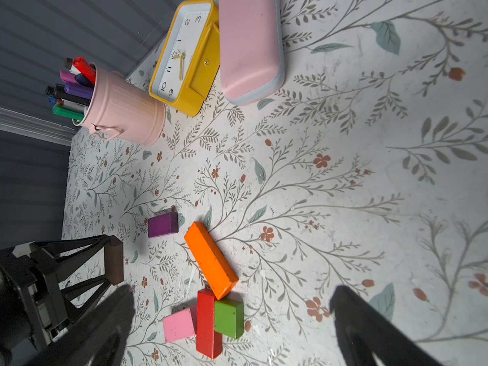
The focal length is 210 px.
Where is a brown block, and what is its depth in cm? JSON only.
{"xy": [113, 247], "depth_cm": 27.5}
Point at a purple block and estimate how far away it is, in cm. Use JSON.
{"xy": [162, 225], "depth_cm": 31.3}
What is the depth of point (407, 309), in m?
0.149
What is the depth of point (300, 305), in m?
0.193
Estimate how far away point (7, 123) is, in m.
0.630
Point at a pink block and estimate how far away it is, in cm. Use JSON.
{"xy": [181, 322], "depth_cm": 26.1}
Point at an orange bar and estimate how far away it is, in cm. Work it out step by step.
Position in the image: (221, 277)
Edges: (189, 228), (229, 291)
Size in pixels = sqrt((229 - 189)^2 + (291 - 228)^2) = 75 px
Real size ≈ 9.1 cm
Distance from the camera = focal length * real size / size in pixels = 210 * 9.1 / 75 = 25.5 cm
